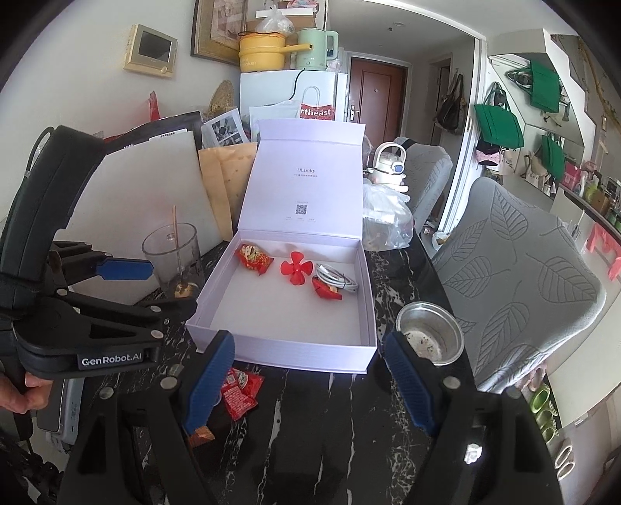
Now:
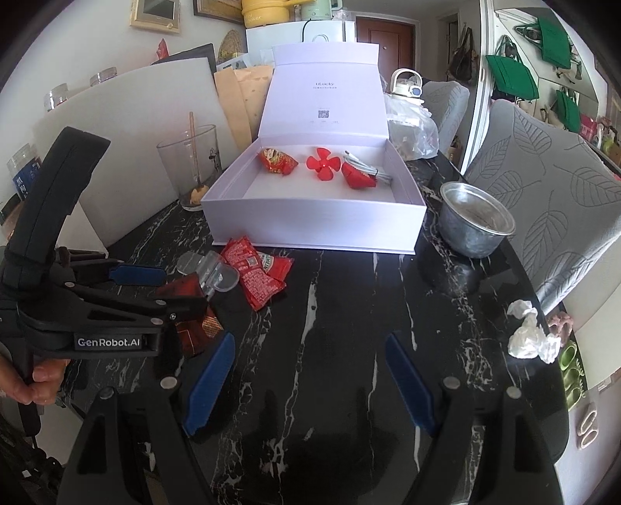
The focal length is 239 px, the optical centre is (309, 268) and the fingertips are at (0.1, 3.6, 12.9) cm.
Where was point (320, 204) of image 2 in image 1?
[285, 344]
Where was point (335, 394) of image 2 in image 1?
[292, 482]
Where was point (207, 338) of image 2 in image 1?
[200, 443]
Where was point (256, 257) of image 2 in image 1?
[233, 375]
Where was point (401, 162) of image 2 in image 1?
[367, 273]
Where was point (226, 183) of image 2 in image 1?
[206, 294]
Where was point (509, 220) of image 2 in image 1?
[459, 338]
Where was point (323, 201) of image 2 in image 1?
[287, 343]
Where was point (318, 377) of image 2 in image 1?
[280, 470]
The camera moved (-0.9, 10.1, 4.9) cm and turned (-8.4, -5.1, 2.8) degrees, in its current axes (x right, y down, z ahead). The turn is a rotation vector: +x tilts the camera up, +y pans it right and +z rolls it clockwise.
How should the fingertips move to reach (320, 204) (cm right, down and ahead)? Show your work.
Same point in image 1: (285, 344)
Lens distortion: small
With the camera's turn undone = (285, 344) rotated by (8.4, 5.1, -2.8) degrees = (310, 307)
Parallax in y = 307 - 204 = 103 px
Pixels from centre = 307 - 268 = 39 px
Depth = (focal length * move down - pixels from centre * move ahead) / parallax = (239 * 10.1 - 39 * 4.9) / 103 = (2413.9 - 191.1) / 103 = 2222.8 / 103 = 21.6 cm
Right of the camera: about 1.0 cm
Down from the camera: about -6.0 cm
Offset = (right, down, depth) - fingertips = (1.0, -6.0, 21.6) - (0.1, 3.6, 12.9) = (0.9, -9.6, 8.7) cm
Between the fingers? no
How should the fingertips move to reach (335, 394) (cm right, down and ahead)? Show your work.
Same point in image 1: (292, 482)
Lens distortion: too large to triangulate
Depth: about 14.8 cm
Right of the camera: about 1.8 cm
Down from the camera: about 8.6 cm
Offset = (right, down, depth) - fingertips = (1.8, 8.6, 14.8) - (0.1, 3.6, 12.9) = (1.7, 5.0, 1.9) cm
Between the fingers? no
